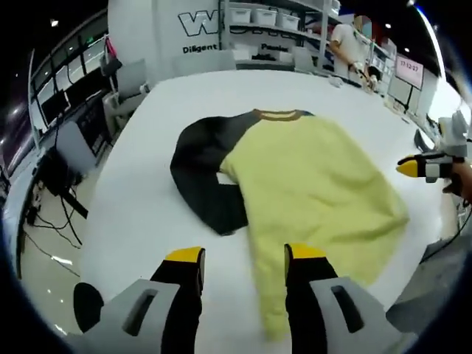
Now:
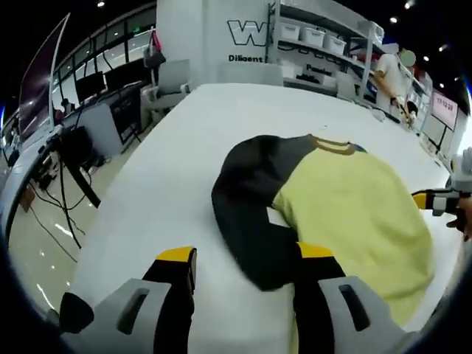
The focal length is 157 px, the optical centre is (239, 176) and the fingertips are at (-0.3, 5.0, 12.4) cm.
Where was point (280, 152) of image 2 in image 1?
[226, 129]
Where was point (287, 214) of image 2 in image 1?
[233, 175]
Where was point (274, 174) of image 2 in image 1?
[221, 147]
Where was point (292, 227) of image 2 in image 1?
[238, 184]
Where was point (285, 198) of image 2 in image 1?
[229, 163]
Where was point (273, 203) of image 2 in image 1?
[220, 168]
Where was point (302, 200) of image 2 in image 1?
[248, 164]
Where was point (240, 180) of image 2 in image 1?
[192, 156]
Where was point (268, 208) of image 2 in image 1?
[217, 173]
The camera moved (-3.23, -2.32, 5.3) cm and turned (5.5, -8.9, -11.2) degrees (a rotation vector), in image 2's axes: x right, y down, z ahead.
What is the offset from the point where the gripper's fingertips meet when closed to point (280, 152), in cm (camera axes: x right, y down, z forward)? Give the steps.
Match in image 1: (226, 129)
Lens distortion: small
Corrected for the turn = (226, 129) rotated by (-5.5, 8.9, 11.2) degrees = (258, 146)
Shift in x = 258 - 280 = -22 px
Pixels from centre = 258 - 239 = 19 px
Depth = (focal length * move right - pixels from centre * move ahead) / shift = (157 * (-3.23) - 19 * 5.3) / (-22) = (-507.11 - 100.7) / (-22) = -607.81 / (-22) = 27.6 cm
Right of the camera ~ 7.5 cm
Down from the camera ~ -4.5 cm
From the fingertips = (right, down, depth) - fingertips = (7.5, -4.5, 27.6) - (-0.3, 5.0, 12.4) = (7.8, -9.5, 15.2) cm
Is that point where the fingertips would close? no
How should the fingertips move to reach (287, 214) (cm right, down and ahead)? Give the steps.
Match in image 1: (233, 175)
Lens distortion: too large to triangulate
Depth ~ 17.4 cm
Right of the camera ~ 5.7 cm
Down from the camera ~ 4.5 cm
From the fingertips = (right, down, depth) - fingertips = (5.7, 4.5, 17.4) - (-0.3, 5.0, 12.4) = (6.0, -0.5, 5.0) cm
Is that point where the fingertips would close? no
